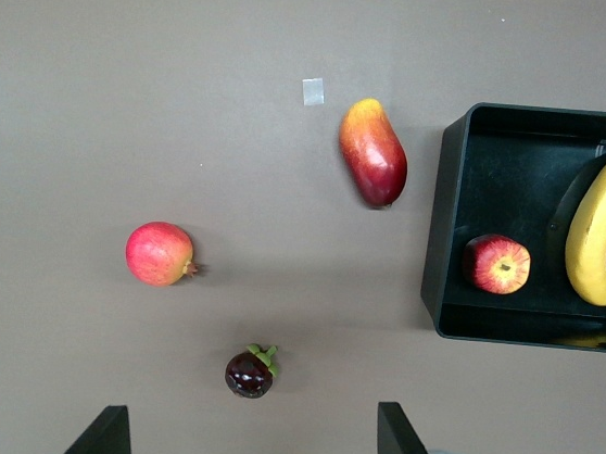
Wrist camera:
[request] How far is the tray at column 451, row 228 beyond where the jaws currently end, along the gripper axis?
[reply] Approx. 268mm.
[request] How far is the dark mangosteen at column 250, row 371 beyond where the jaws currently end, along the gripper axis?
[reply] Approx. 346mm.
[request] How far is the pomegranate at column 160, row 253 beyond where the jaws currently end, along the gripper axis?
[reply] Approx. 317mm.
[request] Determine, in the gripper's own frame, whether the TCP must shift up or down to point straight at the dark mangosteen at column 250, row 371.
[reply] Shift down.
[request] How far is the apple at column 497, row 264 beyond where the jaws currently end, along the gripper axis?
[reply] Approx. 300mm.
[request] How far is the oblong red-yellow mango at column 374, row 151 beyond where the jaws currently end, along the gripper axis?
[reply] Approx. 307mm.
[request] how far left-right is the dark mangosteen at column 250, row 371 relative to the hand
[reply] I'd say 30mm to the left.
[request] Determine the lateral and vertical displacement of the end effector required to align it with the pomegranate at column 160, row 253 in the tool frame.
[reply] You'd move 129mm to the left and 36mm up.
